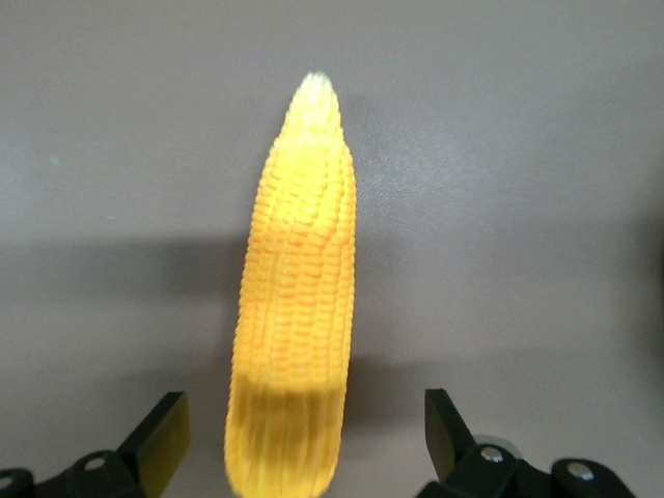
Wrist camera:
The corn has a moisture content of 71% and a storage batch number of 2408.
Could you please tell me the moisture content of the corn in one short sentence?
The corn has a moisture content of 71%.
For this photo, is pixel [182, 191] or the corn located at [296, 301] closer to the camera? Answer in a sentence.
Of the two, pixel [182, 191] and the corn located at [296, 301], the one nearest the camera is the corn located at [296, 301].
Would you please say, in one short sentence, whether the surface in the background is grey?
Yes, the background surface is grey.
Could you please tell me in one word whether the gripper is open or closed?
Open
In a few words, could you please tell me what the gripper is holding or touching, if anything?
Nothing at all
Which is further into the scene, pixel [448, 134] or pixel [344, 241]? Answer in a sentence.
Comparing how far pixel [448, 134] and pixel [344, 241] are from the camera, the farther is pixel [448, 134].
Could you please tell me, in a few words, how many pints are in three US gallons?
24 US pints
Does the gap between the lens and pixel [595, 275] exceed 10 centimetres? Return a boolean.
true
